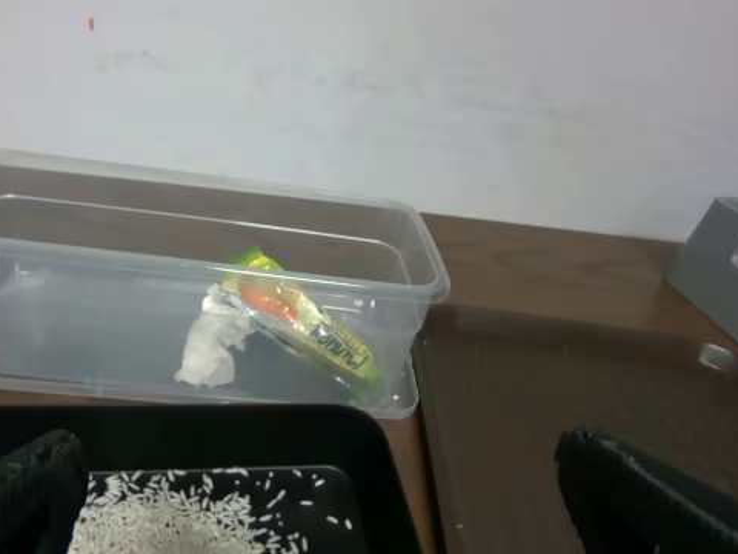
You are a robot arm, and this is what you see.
fingertips to the snack wrapper @ (308,323) along approach axis	171 mm
the tissue @ (216,347) approach depth from the fingertips	173 mm
the tissue @ (216,347) left/right of gripper	Left
TCP lateral offset to the snack wrapper @ (308,323)	6 mm to the left
